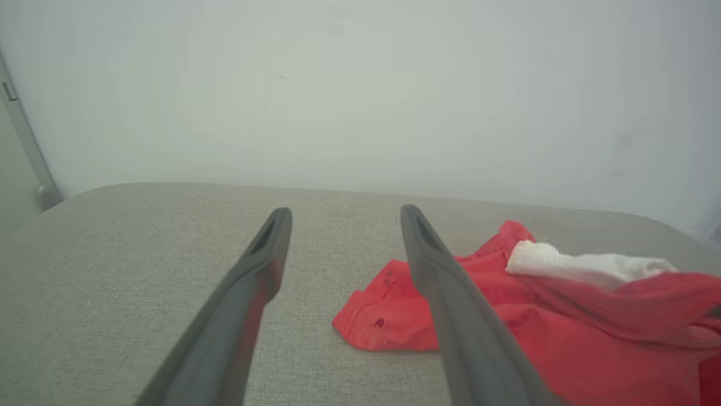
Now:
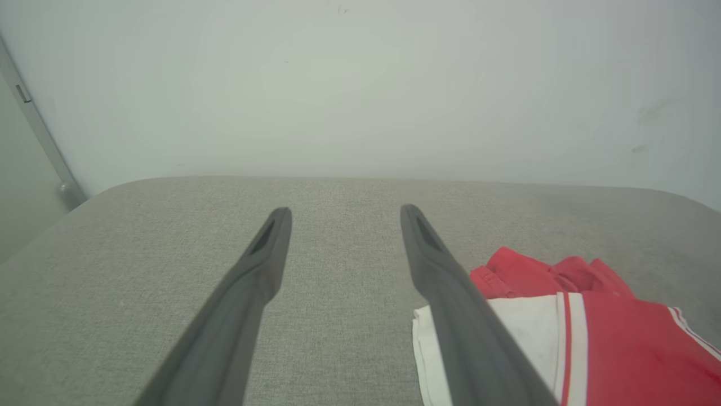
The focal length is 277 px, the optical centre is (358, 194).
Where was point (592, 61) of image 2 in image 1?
[569, 90]
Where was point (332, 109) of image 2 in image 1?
[321, 123]
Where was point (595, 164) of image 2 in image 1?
[573, 188]
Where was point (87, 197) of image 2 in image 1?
[63, 199]
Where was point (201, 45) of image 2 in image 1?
[195, 54]
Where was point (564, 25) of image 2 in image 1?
[543, 55]
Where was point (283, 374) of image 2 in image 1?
[251, 380]
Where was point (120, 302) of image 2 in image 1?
[87, 302]
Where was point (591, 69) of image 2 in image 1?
[569, 97]
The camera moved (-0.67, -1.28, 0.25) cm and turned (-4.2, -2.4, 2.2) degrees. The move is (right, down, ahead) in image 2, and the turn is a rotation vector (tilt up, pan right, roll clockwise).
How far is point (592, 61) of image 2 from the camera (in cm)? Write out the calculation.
Same point in image 1: (569, 90)
Lens distortion: too large to triangulate
Depth ≈ 55.1 cm
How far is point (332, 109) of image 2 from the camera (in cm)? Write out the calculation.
Same point in image 1: (321, 123)
Lens distortion: small
Without the rotation = (321, 123) rotated by (4.2, 2.4, -2.2) degrees = (329, 103)
Shift in y = 103 - 109 = -6 px, too small to triangulate
Depth ≈ 58.3 cm
